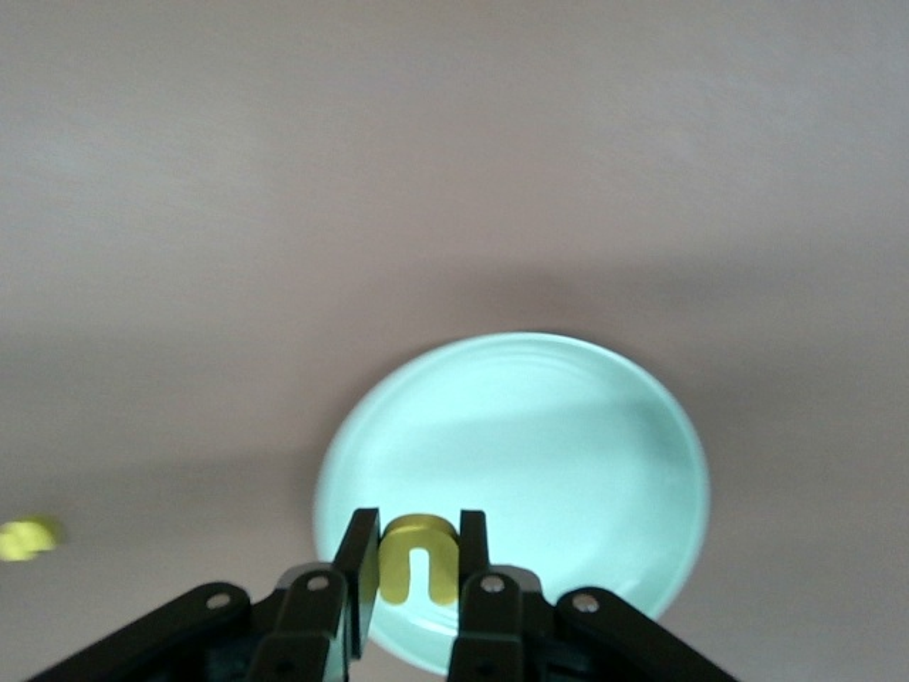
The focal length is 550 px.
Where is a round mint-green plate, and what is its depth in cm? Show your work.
Pixel: (544, 432)
Edges: (342, 427), (707, 497)
Size in pixels = sqrt((707 - 342)**2 + (497 - 427)**2) = 372 px
Physical size ~ 19.2 cm
Distance = focal length * physical size / size in pixels = 550 * 19.2 / 372 = 28.4 cm
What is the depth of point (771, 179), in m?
0.276
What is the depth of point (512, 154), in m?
0.265
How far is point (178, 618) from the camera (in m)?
0.105
